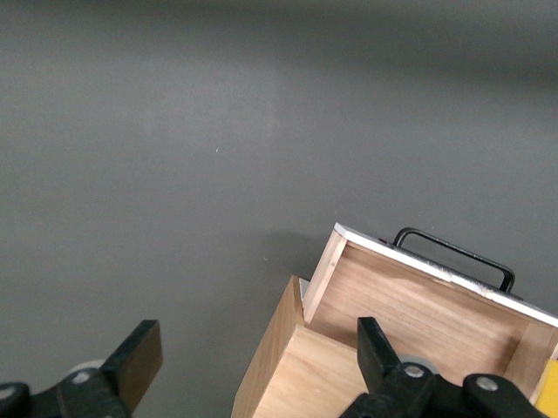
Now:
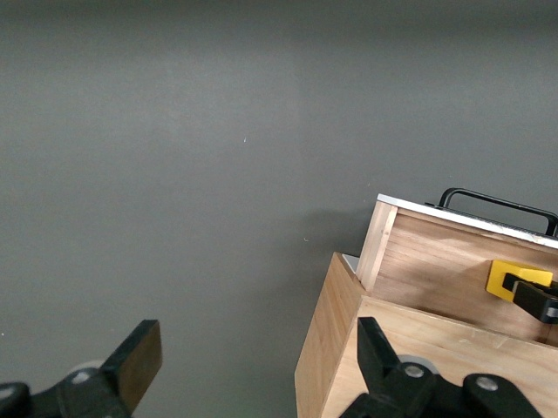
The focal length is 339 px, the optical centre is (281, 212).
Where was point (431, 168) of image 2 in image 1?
[401, 204]
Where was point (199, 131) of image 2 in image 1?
[173, 135]
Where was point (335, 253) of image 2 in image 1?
[292, 276]
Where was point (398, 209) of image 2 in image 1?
[348, 242]
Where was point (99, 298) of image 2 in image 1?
[50, 287]
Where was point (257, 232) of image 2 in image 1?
[217, 243]
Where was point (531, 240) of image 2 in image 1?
[479, 293]
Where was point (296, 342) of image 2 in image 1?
[242, 361]
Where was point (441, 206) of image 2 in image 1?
[394, 245]
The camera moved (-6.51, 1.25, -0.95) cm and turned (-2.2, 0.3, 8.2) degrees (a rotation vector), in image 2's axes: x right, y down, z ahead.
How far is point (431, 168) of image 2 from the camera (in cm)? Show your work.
In image 1: (401, 204)
Lens distortion: small
Without the rotation = (401, 204) rotated by (2.2, -0.3, -8.2) degrees = (396, 174)
Parallax in x = 396 - 431 = -35 px
Pixels from centre = 396 - 281 = 115 px
Depth = (focal length · move right - pixels from centre · move ahead) / parallax = (339 · (-6.51) - 115 · (-0.95)) / (-35) = (-2206.89 - (-109.25)) / (-35) = -2097.64 / (-35) = 59.9 cm
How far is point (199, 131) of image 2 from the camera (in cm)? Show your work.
In image 1: (173, 135)
Lens distortion: small
Without the rotation = (173, 135) rotated by (2.2, -0.3, -8.2) degrees = (159, 138)
Parallax in x = 159 - 199 = -40 px
Pixels from centre = 159 - 281 = -122 px
Depth = (focal length · move right - pixels from centre · move ahead) / parallax = (339 · (-6.51) - (-122) · (-0.95)) / (-40) = (-2206.89 - 115.9) / (-40) = -2322.79 / (-40) = 58.1 cm
